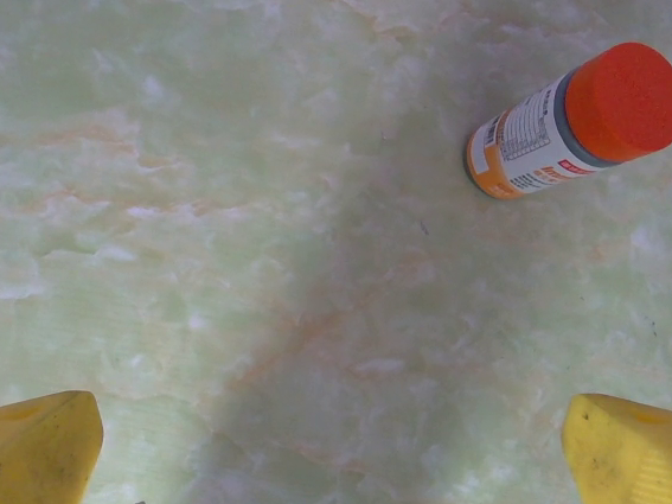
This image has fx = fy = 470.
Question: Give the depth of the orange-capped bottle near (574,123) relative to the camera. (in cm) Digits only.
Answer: 21.7

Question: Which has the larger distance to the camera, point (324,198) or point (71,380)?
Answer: point (324,198)

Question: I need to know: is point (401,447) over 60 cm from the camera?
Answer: No

